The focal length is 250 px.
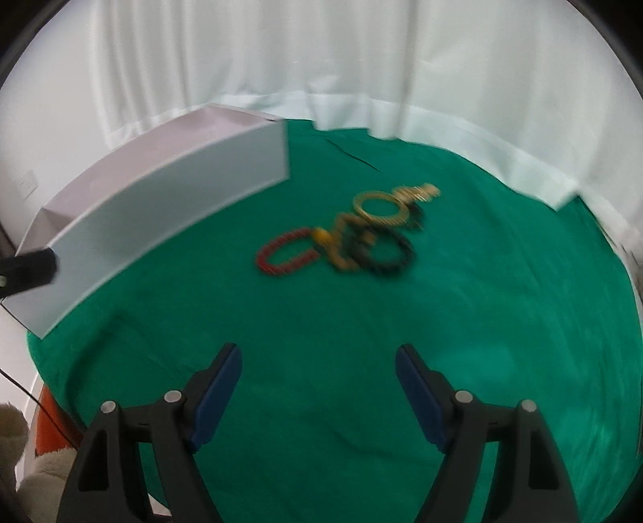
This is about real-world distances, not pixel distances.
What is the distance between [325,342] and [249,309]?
0.076m

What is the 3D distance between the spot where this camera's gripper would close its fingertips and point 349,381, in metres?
0.066

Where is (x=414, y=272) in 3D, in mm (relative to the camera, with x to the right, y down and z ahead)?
(100, -4, 240)

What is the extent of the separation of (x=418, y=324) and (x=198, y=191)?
293 mm

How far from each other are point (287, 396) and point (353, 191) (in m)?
0.279

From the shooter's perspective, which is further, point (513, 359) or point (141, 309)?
point (141, 309)

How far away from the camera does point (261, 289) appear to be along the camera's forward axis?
232 mm

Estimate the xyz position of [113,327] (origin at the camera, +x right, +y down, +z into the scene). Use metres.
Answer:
(-0.223, 0.055, 0.198)

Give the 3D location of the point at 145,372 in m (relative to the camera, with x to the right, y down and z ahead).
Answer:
(-0.155, 0.087, 0.172)

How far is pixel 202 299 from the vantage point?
22.5 centimetres

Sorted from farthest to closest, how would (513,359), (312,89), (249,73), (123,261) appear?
(249,73) > (312,89) > (123,261) > (513,359)

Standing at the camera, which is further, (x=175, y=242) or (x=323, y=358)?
(x=175, y=242)

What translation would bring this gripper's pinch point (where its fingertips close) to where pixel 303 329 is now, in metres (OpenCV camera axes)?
(-0.012, 0.008, 0.076)

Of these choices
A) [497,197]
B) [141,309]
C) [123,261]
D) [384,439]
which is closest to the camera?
[384,439]

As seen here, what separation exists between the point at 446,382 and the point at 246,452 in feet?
0.475

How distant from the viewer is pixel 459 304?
0.698 feet

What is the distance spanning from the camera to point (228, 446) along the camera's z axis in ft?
0.460

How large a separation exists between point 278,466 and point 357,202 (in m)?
0.301

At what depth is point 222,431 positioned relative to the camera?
0.147 meters

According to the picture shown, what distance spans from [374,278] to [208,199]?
0.763ft

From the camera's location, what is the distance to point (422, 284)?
230 millimetres

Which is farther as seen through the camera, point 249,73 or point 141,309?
point 249,73

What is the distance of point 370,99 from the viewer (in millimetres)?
424

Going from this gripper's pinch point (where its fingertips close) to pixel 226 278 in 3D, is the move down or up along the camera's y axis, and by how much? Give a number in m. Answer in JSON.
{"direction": "up", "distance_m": 0.035}

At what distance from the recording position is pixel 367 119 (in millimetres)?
491

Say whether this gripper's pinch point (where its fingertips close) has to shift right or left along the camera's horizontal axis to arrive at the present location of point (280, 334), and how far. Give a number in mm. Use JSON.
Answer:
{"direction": "left", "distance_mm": 32}

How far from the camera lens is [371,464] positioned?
13.3cm
